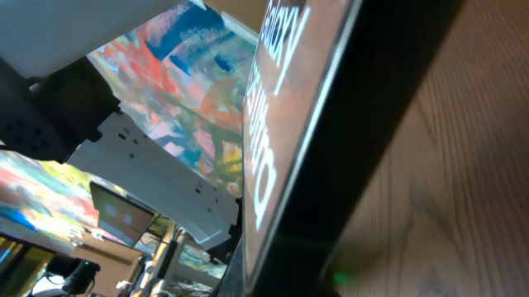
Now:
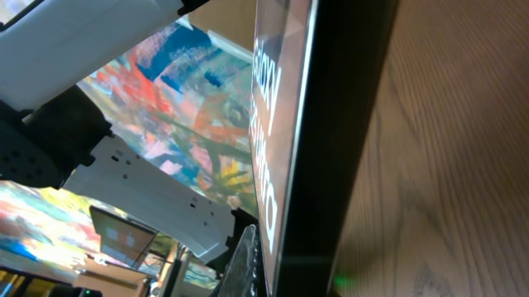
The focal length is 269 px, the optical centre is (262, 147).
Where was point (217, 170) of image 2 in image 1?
[220, 156]
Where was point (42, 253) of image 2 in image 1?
[41, 223]
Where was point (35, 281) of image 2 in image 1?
[33, 250]
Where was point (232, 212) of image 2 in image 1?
[236, 200]
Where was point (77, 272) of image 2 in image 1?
[74, 244]
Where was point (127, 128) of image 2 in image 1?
[132, 106]
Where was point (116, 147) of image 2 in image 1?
[124, 125]
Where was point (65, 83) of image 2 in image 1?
[75, 53]
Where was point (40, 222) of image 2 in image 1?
[40, 193]
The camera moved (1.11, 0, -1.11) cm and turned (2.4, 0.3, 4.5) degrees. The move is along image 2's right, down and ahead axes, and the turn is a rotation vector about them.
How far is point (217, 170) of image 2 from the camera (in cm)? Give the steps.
In image 1: (220, 156)
Lens distortion: small
With the camera's turn undone = (220, 156) rotated by (-2.4, -0.3, -4.5) degrees = (220, 171)
Shift in x = 220 − 217 = 3 px, too small to triangulate
Estimated depth ≈ 129.5 cm
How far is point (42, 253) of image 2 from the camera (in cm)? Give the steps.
In image 1: (41, 223)
Lens distortion: small
With the camera's turn undone = (41, 223) rotated by (-2.4, -0.3, -4.5) degrees = (43, 253)
Shift in x = 43 − 42 = 1 px, too small to triangulate
Estimated depth ≈ 334.5 cm
